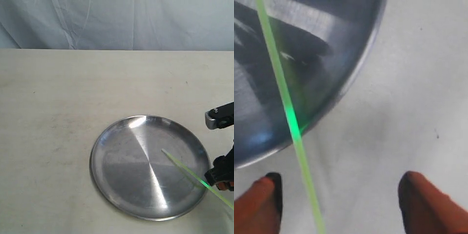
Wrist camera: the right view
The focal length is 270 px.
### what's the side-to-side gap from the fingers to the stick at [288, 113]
34mm to the left.

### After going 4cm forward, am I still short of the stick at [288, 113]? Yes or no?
Yes.

